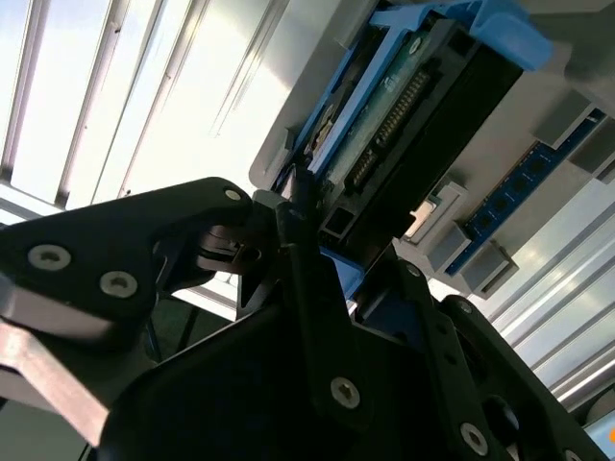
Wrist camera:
<question>what depth is point 269,15 at
Report lengths in centimetres.</question>
<answer>22.3 centimeters.</answer>
<question>Camera distance of point 115,338 (centimetres)?</question>
<answer>6.6 centimeters.</answer>
<question>Could you check which is nearer to the camera, point 606,282 or point 262,20?</question>
<answer>Point 262,20.</answer>
<question>Distance of point 243,427 from camera < 2.7 centimeters? (Y/N)</question>
<answer>N.</answer>
